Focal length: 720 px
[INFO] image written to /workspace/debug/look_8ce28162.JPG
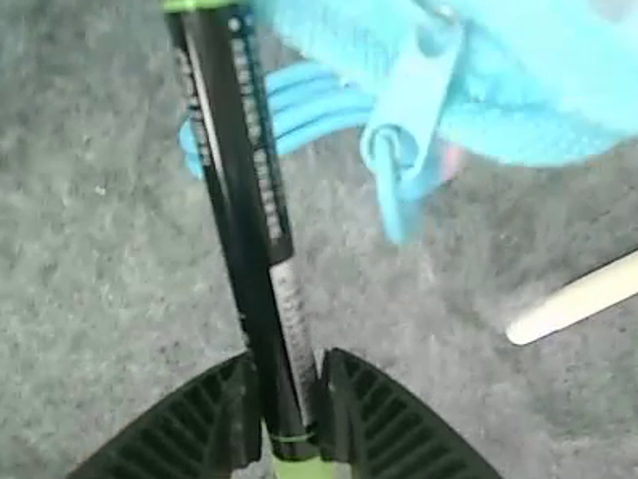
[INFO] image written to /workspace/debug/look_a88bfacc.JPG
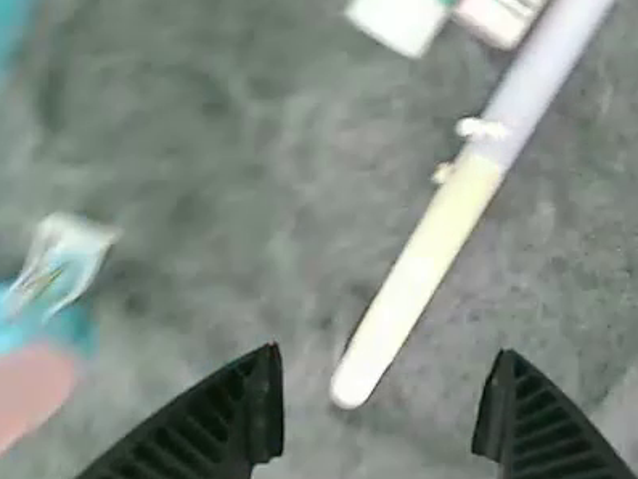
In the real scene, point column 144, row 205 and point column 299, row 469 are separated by 85 mm, point to point.
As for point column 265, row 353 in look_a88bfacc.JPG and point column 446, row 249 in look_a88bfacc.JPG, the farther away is point column 446, row 249 in look_a88bfacc.JPG.
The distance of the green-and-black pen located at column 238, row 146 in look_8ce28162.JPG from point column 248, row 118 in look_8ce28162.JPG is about 4 mm.
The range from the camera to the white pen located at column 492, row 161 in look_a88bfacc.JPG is 181 mm.
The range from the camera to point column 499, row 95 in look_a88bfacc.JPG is 181 mm.
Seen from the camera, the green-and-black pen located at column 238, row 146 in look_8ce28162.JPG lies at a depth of 106 mm.
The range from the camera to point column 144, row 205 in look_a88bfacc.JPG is 190 mm.
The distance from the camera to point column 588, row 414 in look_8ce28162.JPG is 252 mm.
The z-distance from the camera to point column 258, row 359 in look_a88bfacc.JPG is 126 mm.
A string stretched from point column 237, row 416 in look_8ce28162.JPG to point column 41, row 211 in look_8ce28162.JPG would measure 147 mm.
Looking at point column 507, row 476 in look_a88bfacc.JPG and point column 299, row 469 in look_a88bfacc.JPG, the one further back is point column 299, row 469 in look_a88bfacc.JPG.
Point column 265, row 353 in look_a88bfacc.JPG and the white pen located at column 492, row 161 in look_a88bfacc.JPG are 85 mm apart.
